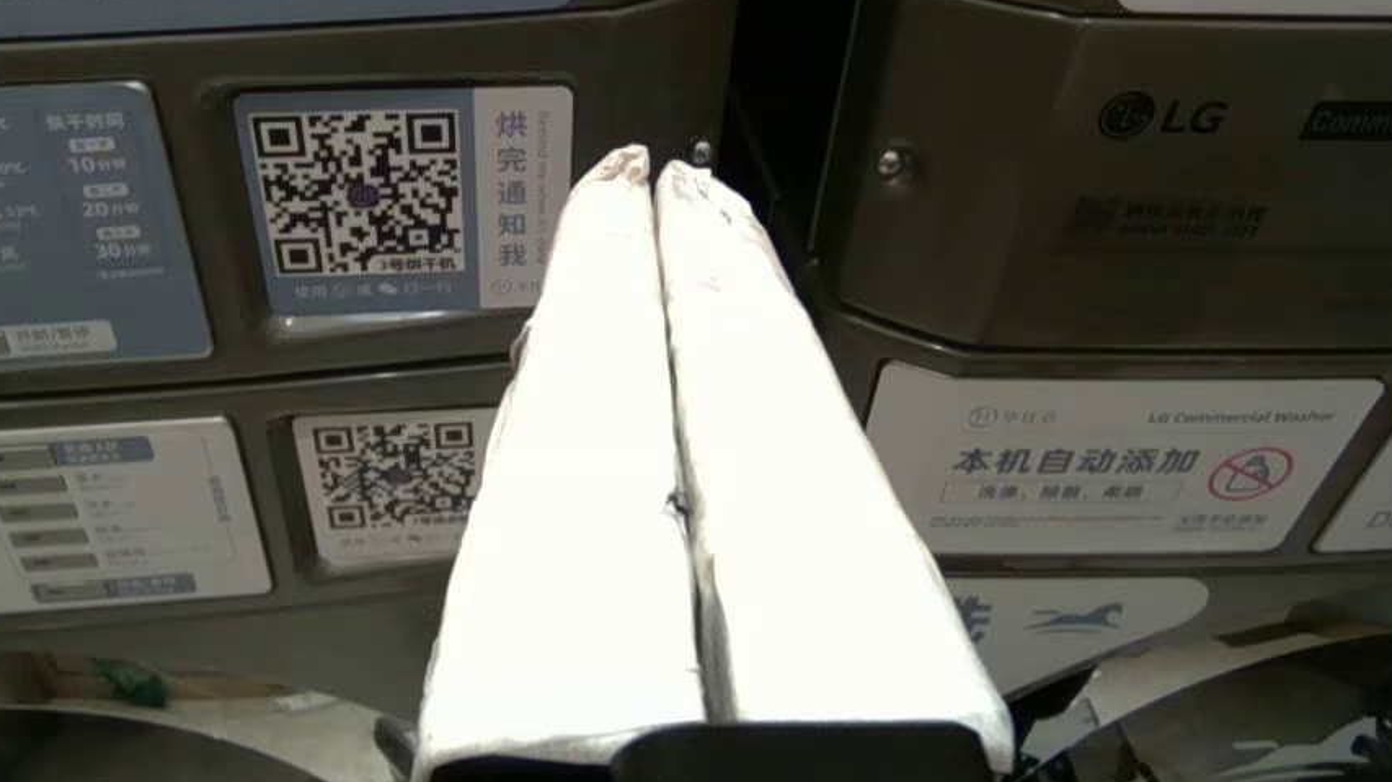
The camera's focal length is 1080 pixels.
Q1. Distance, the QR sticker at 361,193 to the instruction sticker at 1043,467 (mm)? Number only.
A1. 295

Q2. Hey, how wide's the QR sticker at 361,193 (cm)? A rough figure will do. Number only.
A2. 6

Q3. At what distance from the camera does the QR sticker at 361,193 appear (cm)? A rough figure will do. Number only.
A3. 33

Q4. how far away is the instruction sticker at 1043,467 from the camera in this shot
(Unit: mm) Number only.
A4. 431

